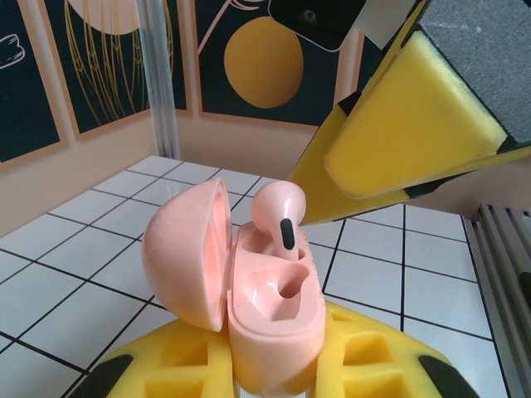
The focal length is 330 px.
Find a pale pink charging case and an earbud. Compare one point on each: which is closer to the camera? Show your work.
Pale pink charging case: at (197, 273), depth ≈ 6.6 cm
Earbud: at (279, 203), depth ≈ 8.6 cm
Compare the depths: 6.6 < 8.6
Closer: pale pink charging case
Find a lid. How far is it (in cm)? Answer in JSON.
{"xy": [187, 242], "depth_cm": 6.8}
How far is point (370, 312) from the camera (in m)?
0.405
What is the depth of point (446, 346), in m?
0.365
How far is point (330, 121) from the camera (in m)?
0.156
